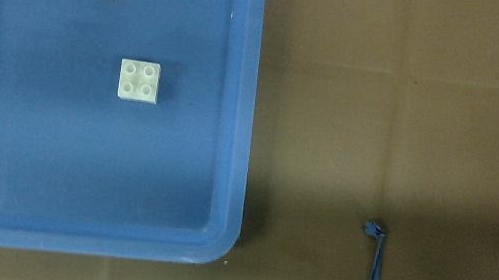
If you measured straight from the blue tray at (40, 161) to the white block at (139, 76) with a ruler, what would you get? 5 inches.
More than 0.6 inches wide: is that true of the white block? Yep.
